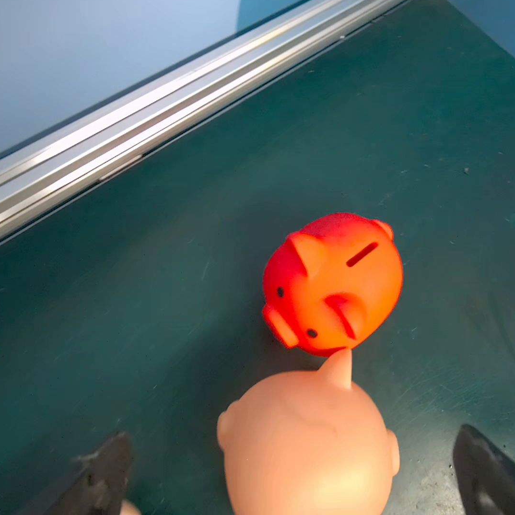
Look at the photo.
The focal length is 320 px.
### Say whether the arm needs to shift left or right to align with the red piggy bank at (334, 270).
Right

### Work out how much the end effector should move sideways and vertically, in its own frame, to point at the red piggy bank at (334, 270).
Right by 3 centimeters, down by 3 centimeters

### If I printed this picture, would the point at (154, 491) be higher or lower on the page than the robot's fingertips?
Lower

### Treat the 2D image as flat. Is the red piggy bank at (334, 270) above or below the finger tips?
Above

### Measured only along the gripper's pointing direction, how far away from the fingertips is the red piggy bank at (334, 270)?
Around 13 centimeters

